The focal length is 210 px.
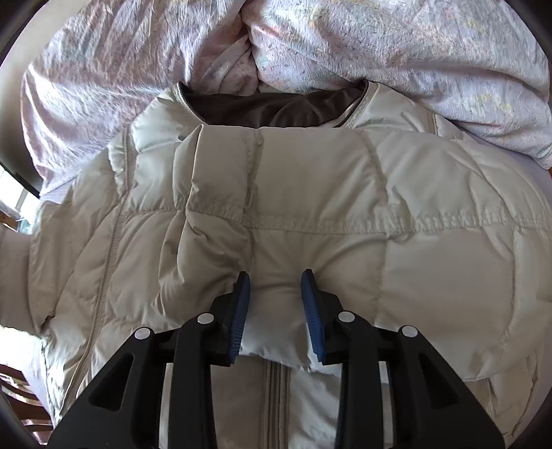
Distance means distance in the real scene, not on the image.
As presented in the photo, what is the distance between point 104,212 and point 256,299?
0.588ft

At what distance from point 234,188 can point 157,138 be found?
0.125 m

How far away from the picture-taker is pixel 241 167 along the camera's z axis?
0.413 feet

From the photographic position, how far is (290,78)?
17.6 centimetres

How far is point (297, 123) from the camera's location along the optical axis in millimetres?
175

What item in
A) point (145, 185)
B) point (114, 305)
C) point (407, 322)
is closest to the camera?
point (407, 322)

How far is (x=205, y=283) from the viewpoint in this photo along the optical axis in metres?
0.101

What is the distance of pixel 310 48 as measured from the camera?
14.7cm

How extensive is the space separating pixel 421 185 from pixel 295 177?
0.273ft

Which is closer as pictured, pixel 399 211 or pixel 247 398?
pixel 247 398

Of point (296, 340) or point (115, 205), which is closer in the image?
point (296, 340)

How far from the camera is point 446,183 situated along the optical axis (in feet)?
0.345

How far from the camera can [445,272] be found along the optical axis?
10.2 cm

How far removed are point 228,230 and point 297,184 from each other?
0.162ft

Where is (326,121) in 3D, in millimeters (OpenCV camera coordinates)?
(46, -94, 173)

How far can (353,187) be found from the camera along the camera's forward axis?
12.2 centimetres

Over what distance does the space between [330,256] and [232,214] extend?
59mm

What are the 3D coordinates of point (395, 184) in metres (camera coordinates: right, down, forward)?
(0.075, -0.025, 0.118)

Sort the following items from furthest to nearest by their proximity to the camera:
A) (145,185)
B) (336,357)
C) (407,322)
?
(145,185) → (407,322) → (336,357)

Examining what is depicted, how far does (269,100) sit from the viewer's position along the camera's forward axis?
18.3cm

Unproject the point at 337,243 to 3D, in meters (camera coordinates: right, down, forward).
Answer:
(0.034, 0.010, 0.115)

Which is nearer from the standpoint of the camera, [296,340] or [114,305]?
[296,340]
